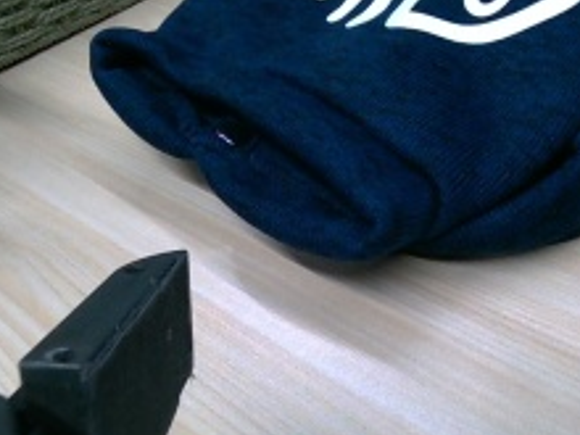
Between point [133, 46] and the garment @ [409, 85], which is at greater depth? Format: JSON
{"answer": "point [133, 46]"}
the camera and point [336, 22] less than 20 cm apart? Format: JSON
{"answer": false}
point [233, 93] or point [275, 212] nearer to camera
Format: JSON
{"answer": "point [275, 212]"}
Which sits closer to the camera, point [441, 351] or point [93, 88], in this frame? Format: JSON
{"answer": "point [441, 351]"}
